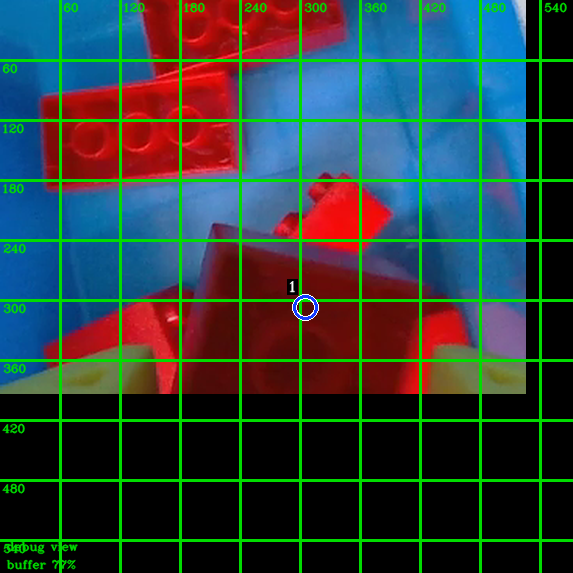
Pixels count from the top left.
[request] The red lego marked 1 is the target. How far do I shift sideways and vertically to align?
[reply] Right: 2 mm and up: 9 mm
